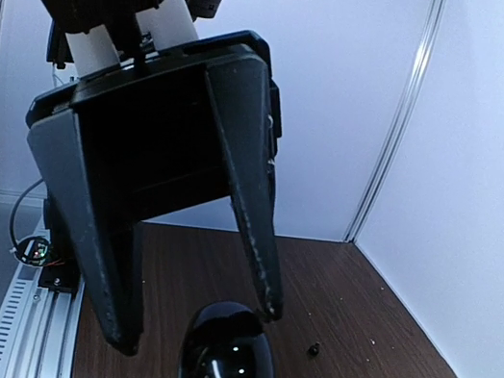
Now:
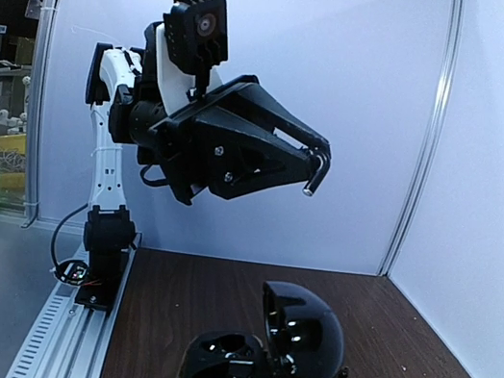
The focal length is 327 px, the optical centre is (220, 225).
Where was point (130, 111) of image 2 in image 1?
moved
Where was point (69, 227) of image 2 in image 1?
[28, 199]
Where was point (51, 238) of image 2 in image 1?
[9, 215]
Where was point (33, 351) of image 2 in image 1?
[1, 345]
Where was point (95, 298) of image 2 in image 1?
[59, 280]
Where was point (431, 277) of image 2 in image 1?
[399, 247]
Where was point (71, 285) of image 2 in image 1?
[33, 266]
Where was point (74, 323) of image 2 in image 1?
[40, 309]
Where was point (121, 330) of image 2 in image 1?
[89, 313]
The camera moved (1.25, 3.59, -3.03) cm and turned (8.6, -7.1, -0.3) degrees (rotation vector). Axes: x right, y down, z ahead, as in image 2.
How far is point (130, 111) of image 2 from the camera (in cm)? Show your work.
In image 1: it moved, so can't triangulate
Estimated depth ≈ 31.2 cm
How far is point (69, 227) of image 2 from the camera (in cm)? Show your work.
In image 1: (28, 199)
Lens distortion: too large to triangulate
Estimated depth ≈ 75.7 cm
